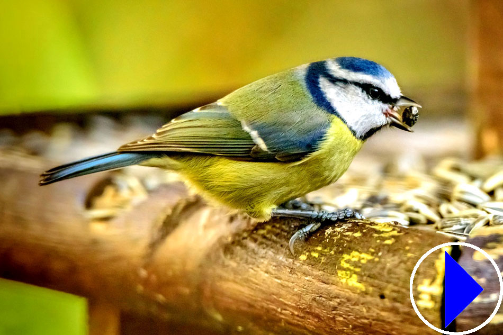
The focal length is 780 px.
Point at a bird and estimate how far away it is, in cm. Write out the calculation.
Pixel: (269, 138)
Edges: (42, 183), (418, 104)
Size in the image = sqrt((418 - 42)**2 + (183 - 104)**2) = 384 px
Real size ~ 11.4 cm
Depth = focal length * real size / size in the image = 780 * 11.4 / 384 = 23.2 cm
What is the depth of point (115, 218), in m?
0.25
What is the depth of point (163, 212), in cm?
24.2
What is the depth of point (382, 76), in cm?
22.4
